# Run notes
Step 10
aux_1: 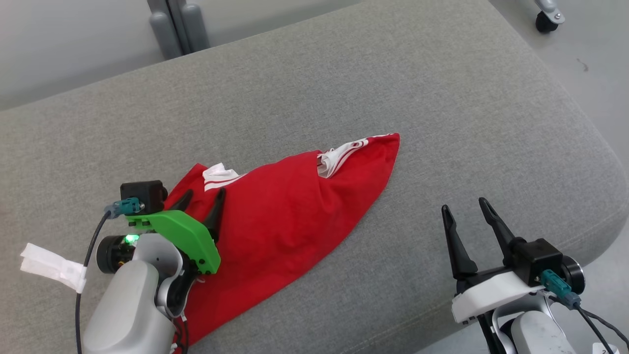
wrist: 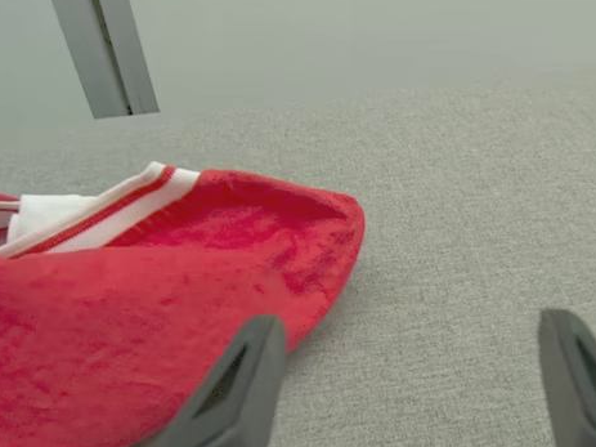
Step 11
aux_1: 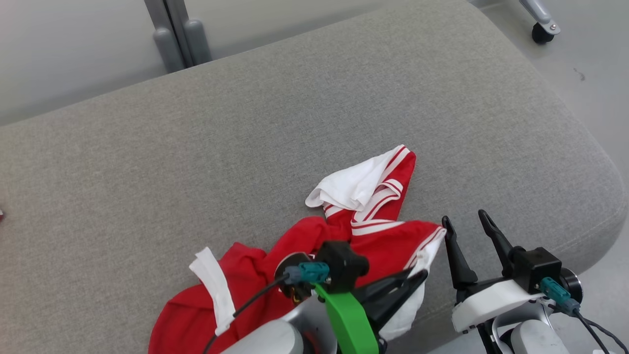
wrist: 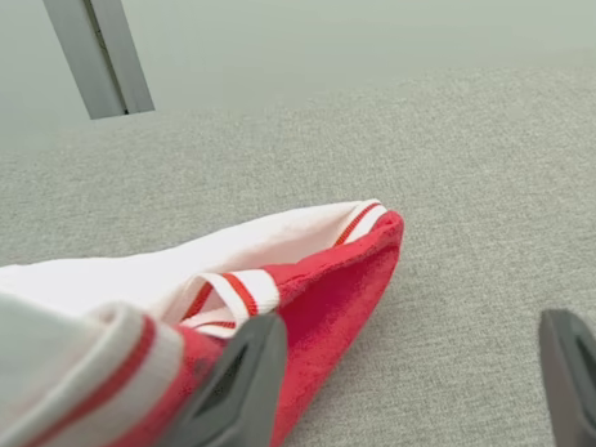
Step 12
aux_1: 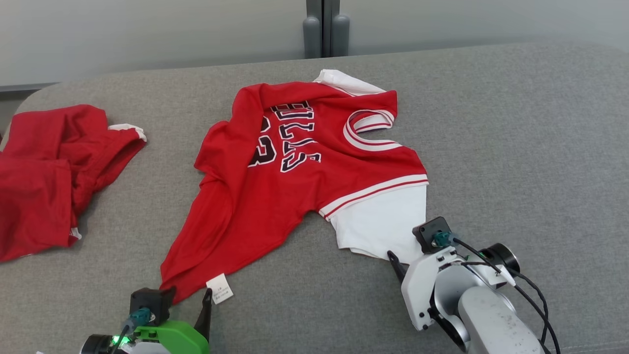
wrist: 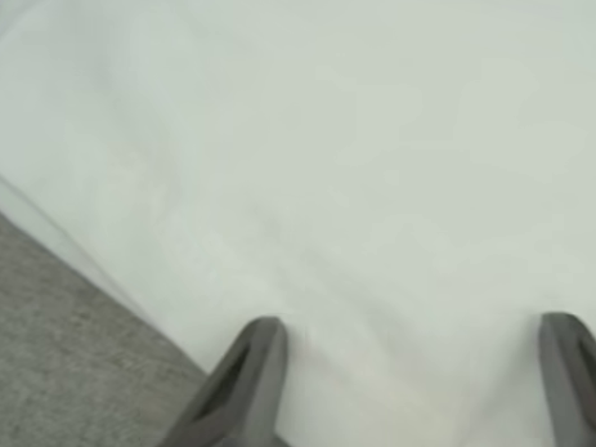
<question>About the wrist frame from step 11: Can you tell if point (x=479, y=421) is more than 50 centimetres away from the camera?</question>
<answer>No</answer>
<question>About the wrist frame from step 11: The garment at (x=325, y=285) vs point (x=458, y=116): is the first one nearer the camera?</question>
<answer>Yes</answer>
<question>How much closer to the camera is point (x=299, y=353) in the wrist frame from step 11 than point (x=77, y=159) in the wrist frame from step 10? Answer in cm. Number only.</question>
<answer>19.0</answer>
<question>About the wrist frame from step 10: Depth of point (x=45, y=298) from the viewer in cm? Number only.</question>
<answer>20.0</answer>
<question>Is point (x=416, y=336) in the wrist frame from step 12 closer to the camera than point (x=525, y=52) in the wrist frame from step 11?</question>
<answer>Yes</answer>
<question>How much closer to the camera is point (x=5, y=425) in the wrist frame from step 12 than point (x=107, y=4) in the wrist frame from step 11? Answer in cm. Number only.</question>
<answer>63.1</answer>
